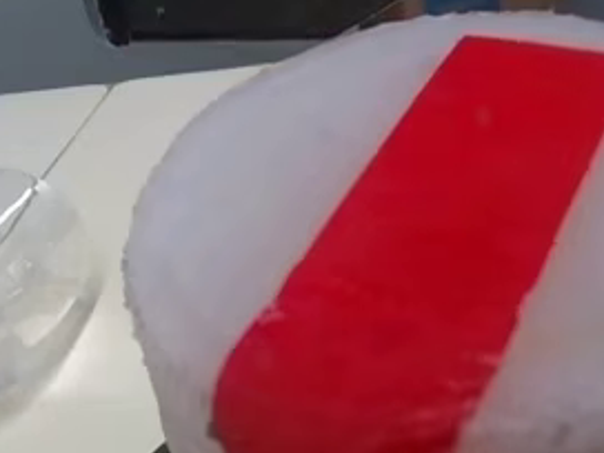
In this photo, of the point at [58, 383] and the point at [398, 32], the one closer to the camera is the point at [398, 32].
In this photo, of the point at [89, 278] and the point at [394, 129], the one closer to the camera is the point at [394, 129].
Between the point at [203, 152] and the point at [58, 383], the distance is 27.4 cm.
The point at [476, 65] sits 6.2 cm from the camera.
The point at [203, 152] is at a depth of 6.3 cm.
